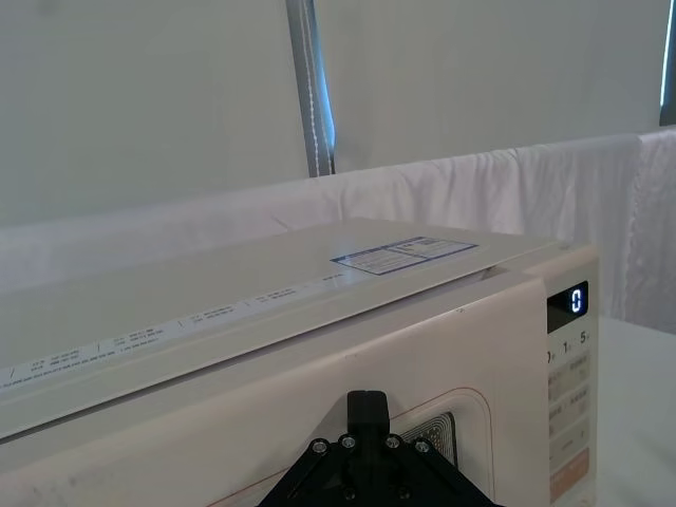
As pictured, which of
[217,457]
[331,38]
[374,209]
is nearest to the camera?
[217,457]

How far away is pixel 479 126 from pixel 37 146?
89.2cm

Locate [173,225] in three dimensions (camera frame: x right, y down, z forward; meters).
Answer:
(-0.189, -0.033, 0.473)

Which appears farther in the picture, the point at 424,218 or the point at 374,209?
the point at 424,218

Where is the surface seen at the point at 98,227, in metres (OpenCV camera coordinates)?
(-0.258, -0.028, 0.444)

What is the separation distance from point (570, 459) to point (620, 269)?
81.2 centimetres

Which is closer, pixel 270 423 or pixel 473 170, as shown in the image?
pixel 270 423

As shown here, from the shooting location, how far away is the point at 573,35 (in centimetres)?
113.2

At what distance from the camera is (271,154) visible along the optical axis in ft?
2.540

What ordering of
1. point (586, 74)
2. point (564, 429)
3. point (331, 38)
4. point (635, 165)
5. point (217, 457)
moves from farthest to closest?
1. point (586, 74)
2. point (635, 165)
3. point (331, 38)
4. point (564, 429)
5. point (217, 457)

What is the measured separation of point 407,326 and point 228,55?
26.73 inches

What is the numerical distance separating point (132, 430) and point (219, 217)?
0.382 metres

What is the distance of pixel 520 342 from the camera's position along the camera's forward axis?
23.1 cm

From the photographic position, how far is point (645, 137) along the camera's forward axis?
0.934m

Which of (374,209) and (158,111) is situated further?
(158,111)

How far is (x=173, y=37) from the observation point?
667 millimetres

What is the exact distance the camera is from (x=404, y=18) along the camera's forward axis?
0.861 metres

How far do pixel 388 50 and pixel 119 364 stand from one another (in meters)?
0.842

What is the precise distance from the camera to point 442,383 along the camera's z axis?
0.663 feet

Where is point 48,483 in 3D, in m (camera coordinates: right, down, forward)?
(-0.088, 0.069, 0.125)

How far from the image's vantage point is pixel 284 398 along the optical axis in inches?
6.35

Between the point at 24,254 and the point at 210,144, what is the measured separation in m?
0.372

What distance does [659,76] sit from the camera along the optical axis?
1.379 metres
